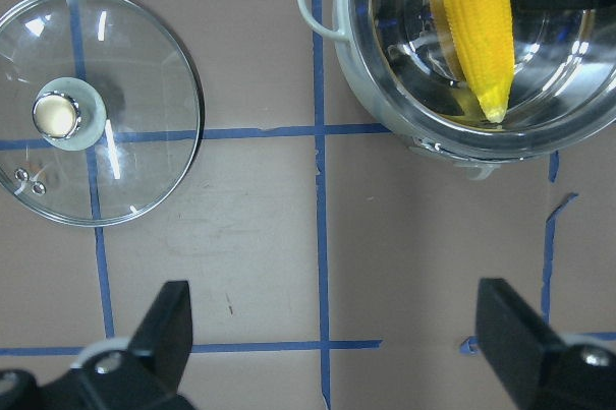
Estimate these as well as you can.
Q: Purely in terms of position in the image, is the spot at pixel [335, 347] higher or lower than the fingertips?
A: lower
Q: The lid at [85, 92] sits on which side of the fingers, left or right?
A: left
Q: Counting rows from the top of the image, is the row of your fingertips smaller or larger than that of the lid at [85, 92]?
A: larger
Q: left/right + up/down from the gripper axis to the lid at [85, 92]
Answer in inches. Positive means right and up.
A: -8.5, 2.3
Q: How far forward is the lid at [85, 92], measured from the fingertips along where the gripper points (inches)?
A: 11.7
